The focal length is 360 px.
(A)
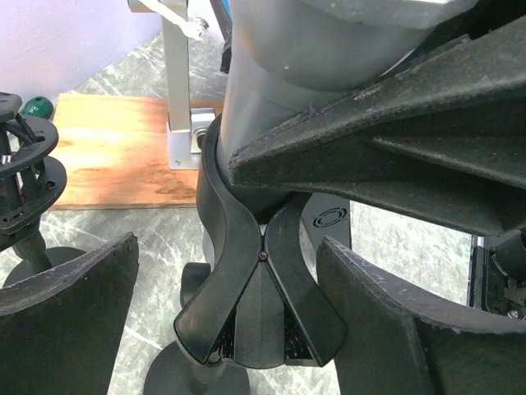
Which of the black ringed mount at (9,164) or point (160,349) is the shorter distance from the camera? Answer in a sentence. Of the black ringed mount at (9,164) and point (160,349), nearest the camera position is the black ringed mount at (9,164).
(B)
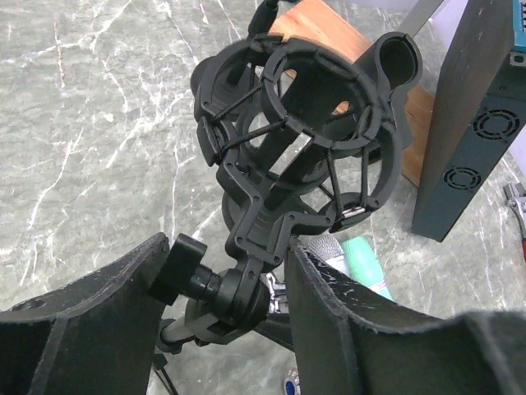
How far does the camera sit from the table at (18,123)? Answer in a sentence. Seen from the camera, the table at (18,123) lies at a depth of 14.7 inches.
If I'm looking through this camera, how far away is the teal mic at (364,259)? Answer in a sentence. The scene depth at the teal mic at (364,259) is 17.3 inches.
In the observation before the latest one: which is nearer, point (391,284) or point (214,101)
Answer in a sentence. Out of point (391,284) and point (214,101), closest to the camera is point (391,284).
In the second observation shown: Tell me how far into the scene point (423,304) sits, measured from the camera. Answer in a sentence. The camera's distance to point (423,304) comes out to 19.7 inches.
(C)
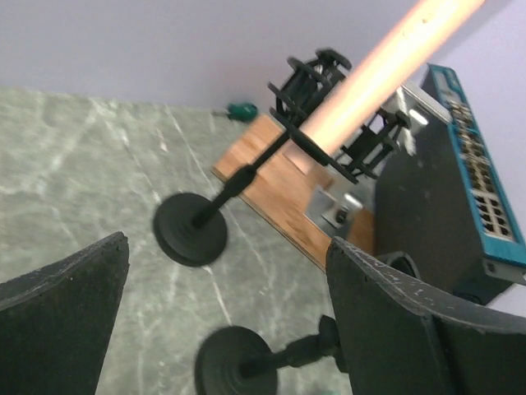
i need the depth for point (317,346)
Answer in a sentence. Along the camera's viewing axis, point (317,346) is 12.1 inches out.
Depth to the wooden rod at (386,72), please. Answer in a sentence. In this image, the depth of the wooden rod at (386,72) is roughly 9.7 inches.
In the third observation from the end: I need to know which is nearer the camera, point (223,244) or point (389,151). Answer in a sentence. In the depth comparison of point (223,244) and point (389,151), the closer one is point (389,151).
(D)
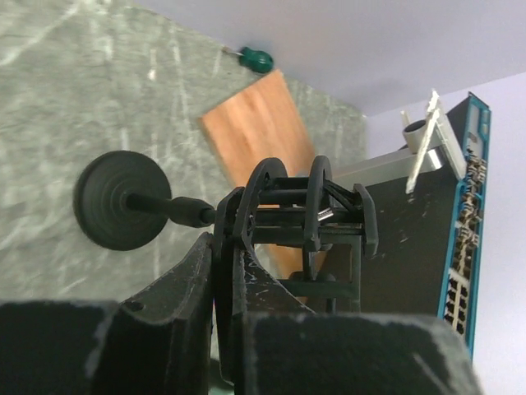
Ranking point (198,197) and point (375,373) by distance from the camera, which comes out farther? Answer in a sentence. For point (198,197) versus point (375,373), the deeper object is point (198,197).
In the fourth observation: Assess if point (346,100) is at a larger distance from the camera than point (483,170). Yes
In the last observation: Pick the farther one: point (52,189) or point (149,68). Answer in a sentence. From the camera's viewpoint, the farther of point (52,189) and point (149,68) is point (149,68).
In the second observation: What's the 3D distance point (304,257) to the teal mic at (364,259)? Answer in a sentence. The vector from point (304,257) to the teal mic at (364,259) has a length of 13.6 inches.
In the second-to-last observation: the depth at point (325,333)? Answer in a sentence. The distance from the camera to point (325,333) is 11.7 inches.
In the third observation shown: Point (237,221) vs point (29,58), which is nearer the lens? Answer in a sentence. When point (237,221) and point (29,58) are compared by distance to the camera, the closer is point (29,58).
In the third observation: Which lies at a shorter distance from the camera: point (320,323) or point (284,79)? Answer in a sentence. In the depth comparison of point (320,323) and point (284,79), the closer one is point (320,323).
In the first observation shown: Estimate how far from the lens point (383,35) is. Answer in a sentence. The z-distance from the camera to point (383,35) is 2.6 inches.
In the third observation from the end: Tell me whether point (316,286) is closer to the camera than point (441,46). Yes
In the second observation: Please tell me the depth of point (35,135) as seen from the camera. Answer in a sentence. The camera sees point (35,135) at a depth of 14.8 inches.
